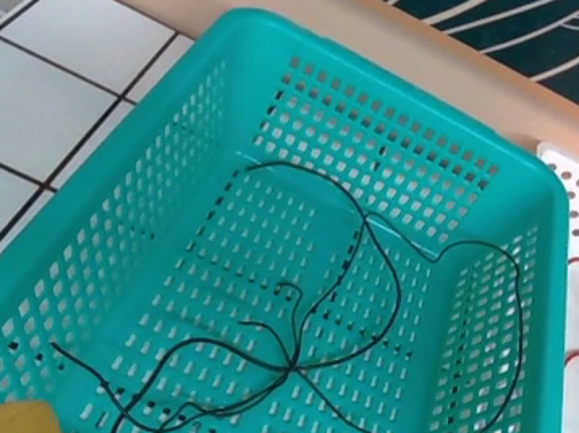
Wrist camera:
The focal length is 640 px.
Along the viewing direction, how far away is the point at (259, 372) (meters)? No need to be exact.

0.39

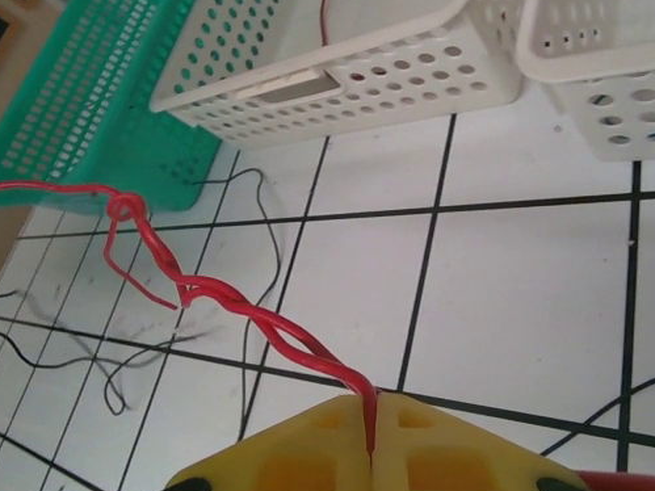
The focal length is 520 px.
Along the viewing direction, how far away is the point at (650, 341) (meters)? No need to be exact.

0.19

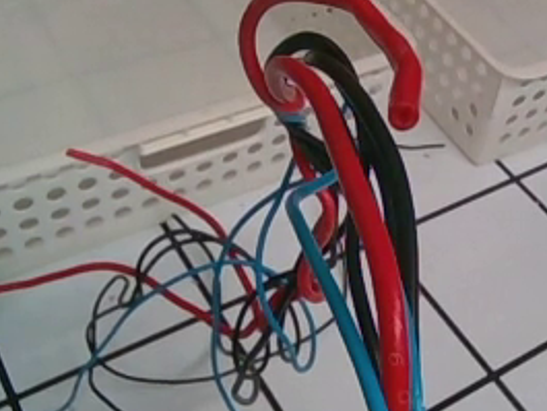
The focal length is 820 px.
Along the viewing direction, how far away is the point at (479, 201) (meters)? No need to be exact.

0.47

